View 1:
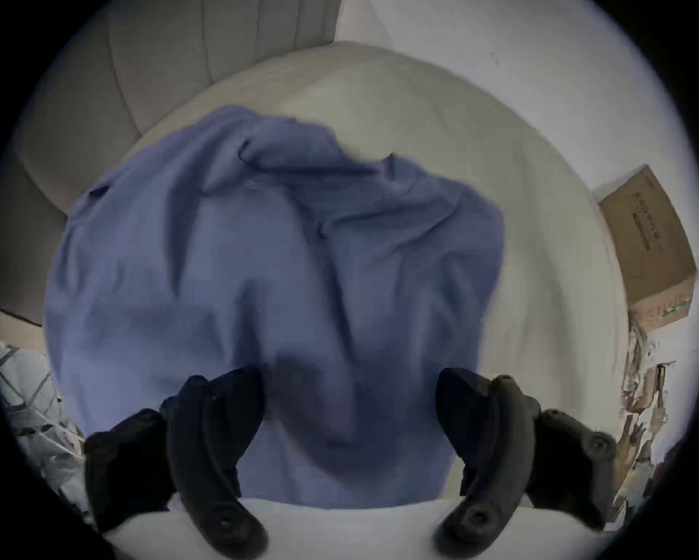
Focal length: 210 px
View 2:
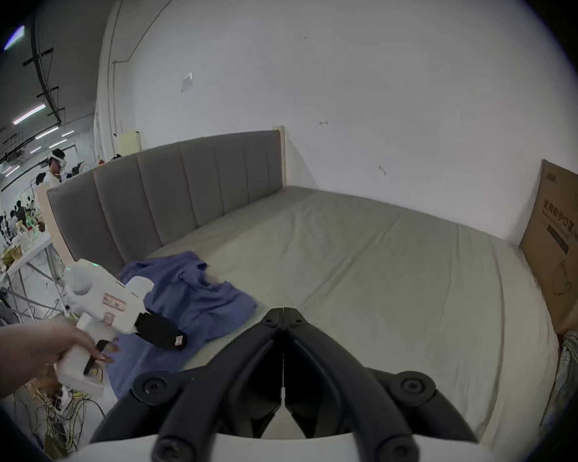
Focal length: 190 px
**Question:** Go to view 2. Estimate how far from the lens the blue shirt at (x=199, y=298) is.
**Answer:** ~38.4 centimetres.

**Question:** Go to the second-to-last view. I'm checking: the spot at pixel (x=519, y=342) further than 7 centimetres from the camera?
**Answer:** Yes.

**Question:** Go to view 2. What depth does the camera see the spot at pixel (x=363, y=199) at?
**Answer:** ~92.5 centimetres.

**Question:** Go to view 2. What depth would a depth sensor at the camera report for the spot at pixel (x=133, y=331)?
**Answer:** ~18.9 centimetres.

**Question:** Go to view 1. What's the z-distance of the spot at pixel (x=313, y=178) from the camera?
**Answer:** ~12.9 centimetres.

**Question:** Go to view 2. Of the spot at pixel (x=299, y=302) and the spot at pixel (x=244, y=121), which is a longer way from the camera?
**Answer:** The spot at pixel (x=244, y=121).

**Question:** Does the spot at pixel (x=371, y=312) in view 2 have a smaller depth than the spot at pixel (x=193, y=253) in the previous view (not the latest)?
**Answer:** No.

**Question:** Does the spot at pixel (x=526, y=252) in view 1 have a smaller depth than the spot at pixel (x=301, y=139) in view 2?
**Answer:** Yes.

